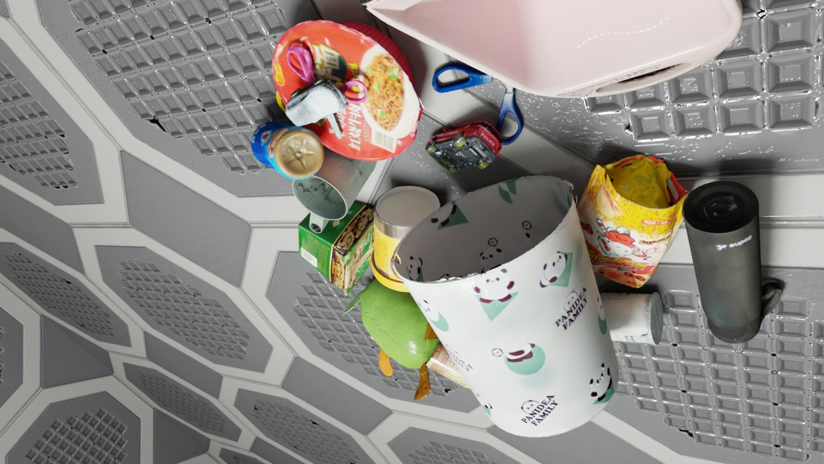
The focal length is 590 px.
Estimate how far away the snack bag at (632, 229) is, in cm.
72.0
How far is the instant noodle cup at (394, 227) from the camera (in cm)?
85.3
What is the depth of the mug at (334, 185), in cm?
83.6
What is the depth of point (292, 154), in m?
0.770
